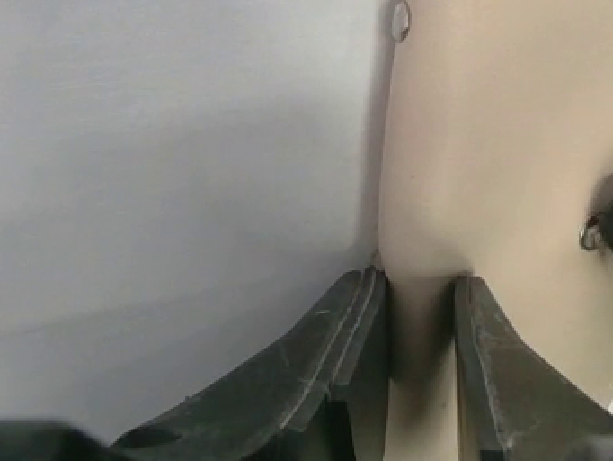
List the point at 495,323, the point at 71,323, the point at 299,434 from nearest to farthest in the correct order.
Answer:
the point at 299,434 → the point at 495,323 → the point at 71,323

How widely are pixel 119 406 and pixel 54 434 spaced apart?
0.108m

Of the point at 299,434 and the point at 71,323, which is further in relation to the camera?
the point at 71,323

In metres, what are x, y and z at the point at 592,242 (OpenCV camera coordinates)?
(0.057, 0.002, 0.148)

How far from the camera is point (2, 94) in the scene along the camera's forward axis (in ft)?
0.372

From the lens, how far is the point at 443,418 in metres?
0.159

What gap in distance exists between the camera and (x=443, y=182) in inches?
5.33

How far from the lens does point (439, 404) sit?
15.5 cm

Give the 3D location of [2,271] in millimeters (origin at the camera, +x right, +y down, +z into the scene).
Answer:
(-43, 6, 123)

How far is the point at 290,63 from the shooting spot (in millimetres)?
129

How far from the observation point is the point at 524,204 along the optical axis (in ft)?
0.462

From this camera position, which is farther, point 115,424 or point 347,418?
point 115,424

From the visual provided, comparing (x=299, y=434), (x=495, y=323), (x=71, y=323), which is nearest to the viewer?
(x=299, y=434)

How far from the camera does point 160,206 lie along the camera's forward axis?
129 mm

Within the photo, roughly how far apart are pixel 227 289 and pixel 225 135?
0.028m

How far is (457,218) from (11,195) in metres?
0.071

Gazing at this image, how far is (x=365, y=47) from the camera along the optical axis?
133 mm

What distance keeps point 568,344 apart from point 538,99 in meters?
0.058

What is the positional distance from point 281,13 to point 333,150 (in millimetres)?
26

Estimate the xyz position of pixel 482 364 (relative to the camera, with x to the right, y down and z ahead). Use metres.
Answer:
(0.022, 0.016, 0.093)

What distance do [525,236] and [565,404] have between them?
67mm

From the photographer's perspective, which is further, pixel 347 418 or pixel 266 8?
pixel 266 8

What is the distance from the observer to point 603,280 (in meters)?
0.156
